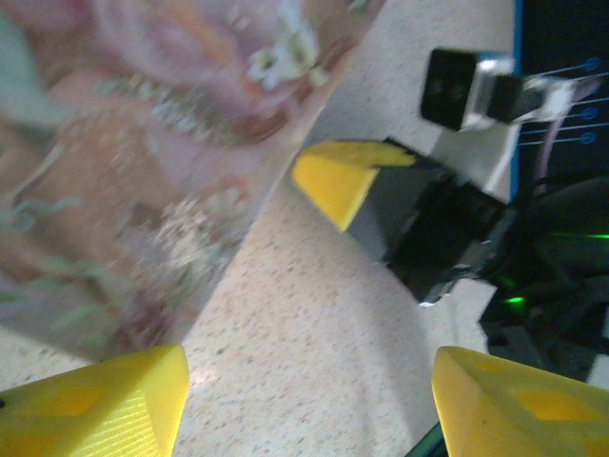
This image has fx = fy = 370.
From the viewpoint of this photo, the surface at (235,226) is 4.9 in away.
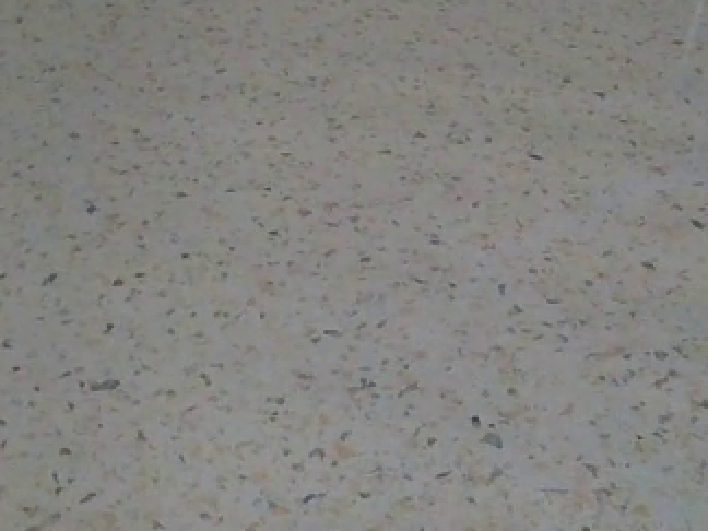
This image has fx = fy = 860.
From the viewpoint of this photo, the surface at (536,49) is 13.5 in away.
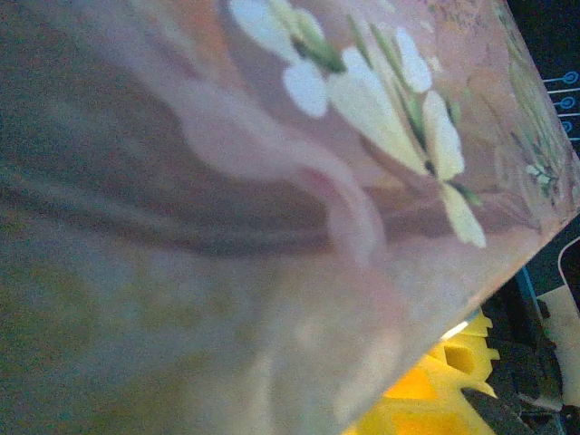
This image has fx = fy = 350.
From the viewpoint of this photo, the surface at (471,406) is 2.2 in away.
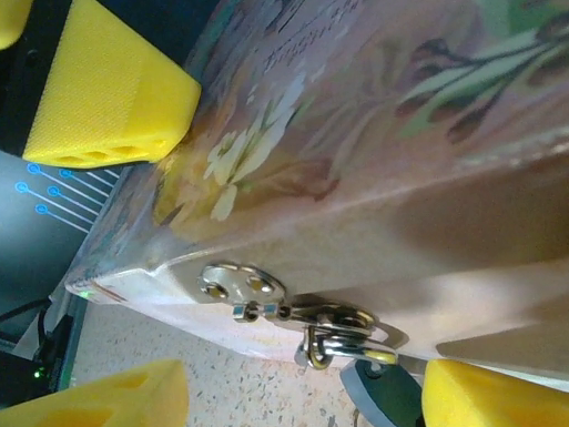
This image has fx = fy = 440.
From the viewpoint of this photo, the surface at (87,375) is 15.0 in away.
